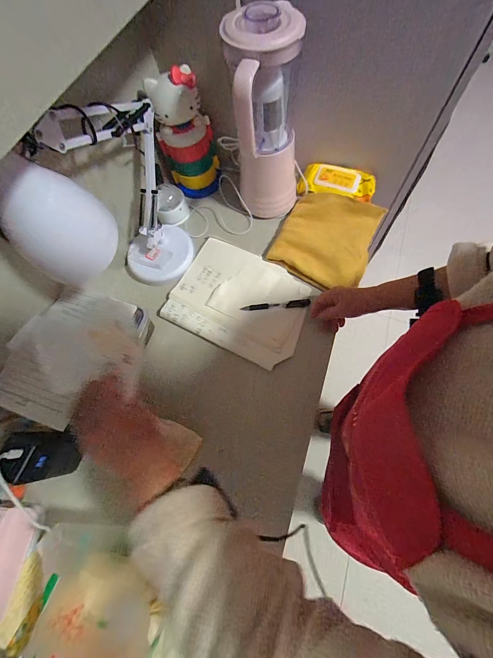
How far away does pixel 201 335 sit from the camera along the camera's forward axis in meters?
0.584

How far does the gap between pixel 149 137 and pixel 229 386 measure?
19.45 inches

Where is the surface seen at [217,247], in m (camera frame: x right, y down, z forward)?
(-0.065, -0.192, 0.645)

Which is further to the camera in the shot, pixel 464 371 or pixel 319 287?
pixel 319 287

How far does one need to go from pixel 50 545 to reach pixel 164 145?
69.7 cm

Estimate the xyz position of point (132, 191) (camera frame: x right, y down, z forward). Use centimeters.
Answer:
(-24.3, -30.1, 60.0)

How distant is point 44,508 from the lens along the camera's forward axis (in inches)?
21.15

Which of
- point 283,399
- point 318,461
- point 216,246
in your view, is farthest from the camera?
point 318,461

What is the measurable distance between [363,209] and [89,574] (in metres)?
0.750

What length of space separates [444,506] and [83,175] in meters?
0.626

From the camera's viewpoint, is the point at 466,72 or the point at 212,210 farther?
the point at 212,210

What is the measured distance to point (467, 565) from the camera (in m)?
0.166

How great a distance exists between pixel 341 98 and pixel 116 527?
2.578 feet

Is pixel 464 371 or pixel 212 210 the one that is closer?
pixel 464 371

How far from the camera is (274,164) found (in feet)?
1.750

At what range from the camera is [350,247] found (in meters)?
0.600

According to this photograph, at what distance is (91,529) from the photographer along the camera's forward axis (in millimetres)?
457

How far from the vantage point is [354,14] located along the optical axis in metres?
0.319

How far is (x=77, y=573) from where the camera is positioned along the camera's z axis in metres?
0.415

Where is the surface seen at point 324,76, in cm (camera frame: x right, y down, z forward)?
(12.8, -41.5, 42.1)

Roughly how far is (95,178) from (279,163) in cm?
34.5

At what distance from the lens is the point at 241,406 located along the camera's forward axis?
0.579 metres

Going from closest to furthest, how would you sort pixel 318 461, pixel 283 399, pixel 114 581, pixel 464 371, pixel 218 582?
pixel 464 371
pixel 218 582
pixel 114 581
pixel 283 399
pixel 318 461
